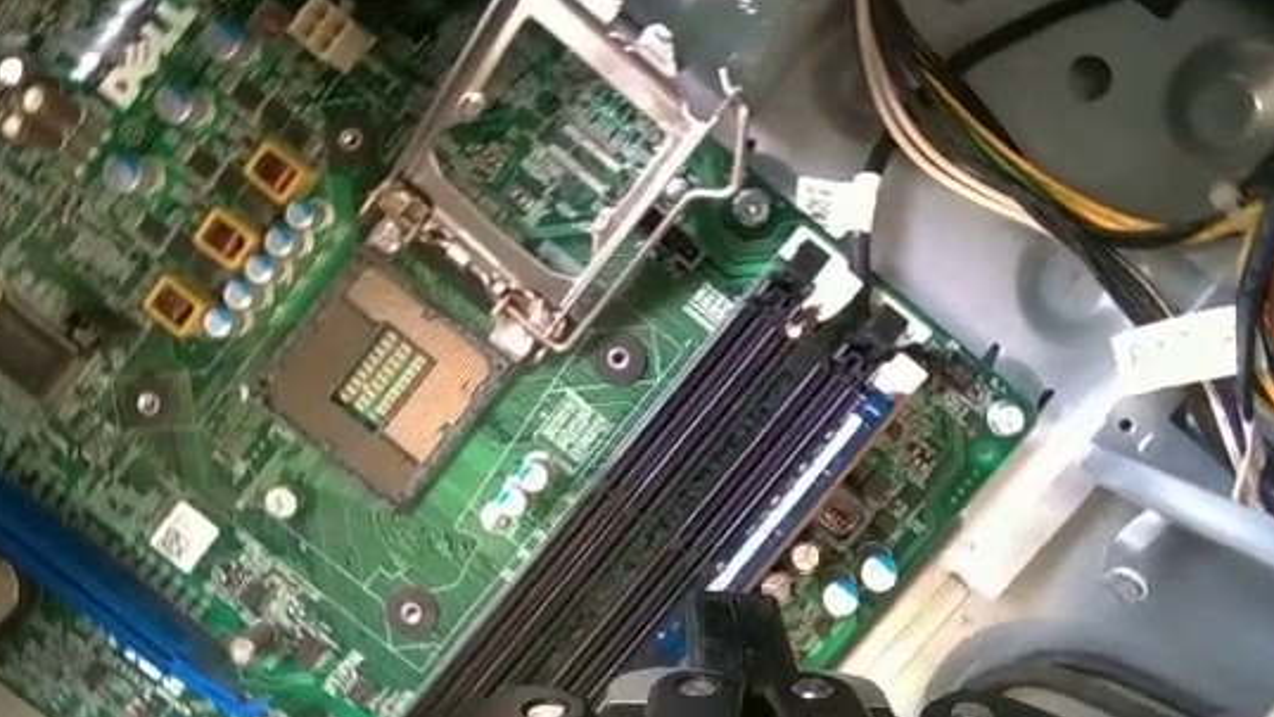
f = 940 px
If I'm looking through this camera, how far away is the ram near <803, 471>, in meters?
roughly 0.198m
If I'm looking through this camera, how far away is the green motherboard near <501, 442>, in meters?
roughly 0.209m
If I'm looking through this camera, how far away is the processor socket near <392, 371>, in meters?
roughly 0.207m
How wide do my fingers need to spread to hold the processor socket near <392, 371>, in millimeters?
roughly 40mm
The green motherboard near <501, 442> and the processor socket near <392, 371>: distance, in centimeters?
roughly 2.9cm
